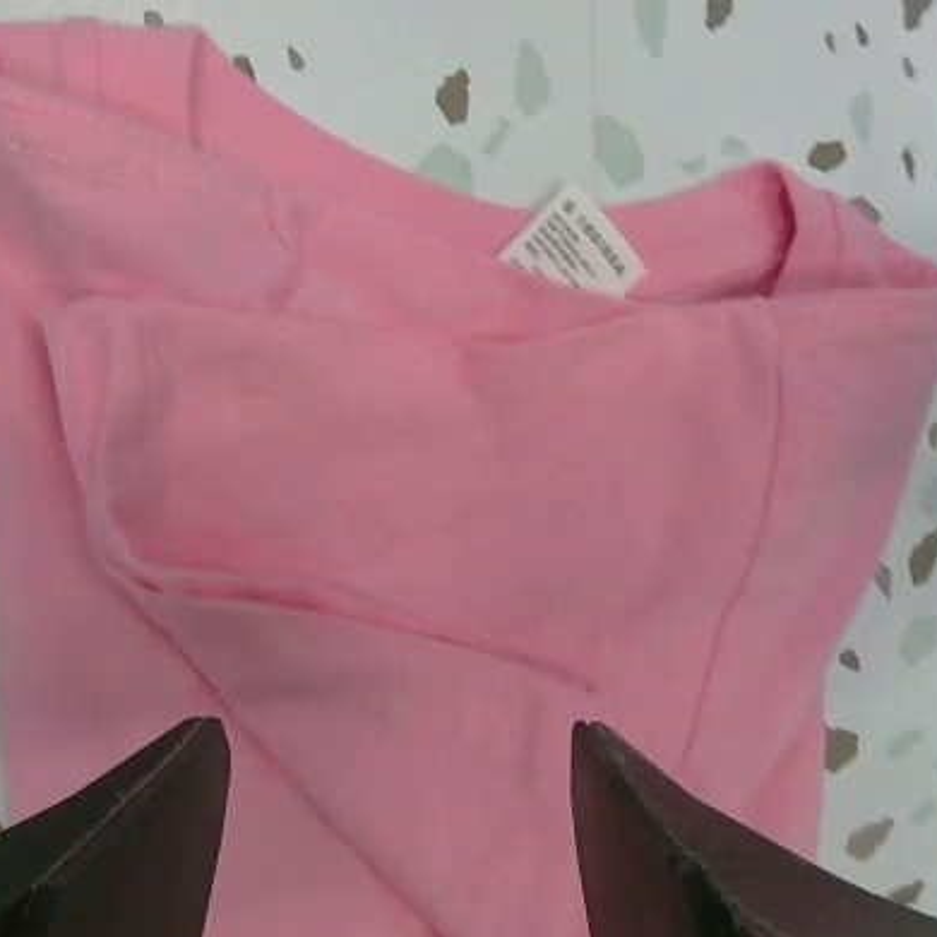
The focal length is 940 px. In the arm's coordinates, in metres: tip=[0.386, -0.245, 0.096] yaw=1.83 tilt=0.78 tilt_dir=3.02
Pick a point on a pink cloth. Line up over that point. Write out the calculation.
Pink cloth: pixel (371, 493)
Going straight down, the gripper lands at: (300, 654)
Error right in the picture ≈ 0.021 m
Error up in the picture ≈ 0.036 m
Picture right, in the arm's axes = (cos(yaw), sin(yaw)) = (cos(1.83), sin(1.83)) = (-0.256, 0.967)
Picture up, in the arm's axes = (-sin(yaw), cos(yaw)) = (-0.967, -0.256)
Move = error right × picture right + error up × picture up = 0.021 × (-0.256, 0.967) + 0.036 × (-0.967, -0.256) = (-0.040, 0.011) m
Target = tip + move = (0.386, -0.245) + (-0.040, 0.011) = (0.346, -0.234) m
Distance to move = √((-0.040)² + 0.011²) = 0.041 m
Lined up already (within 0.02 m)? 0.041 ≥ 0.02, so no
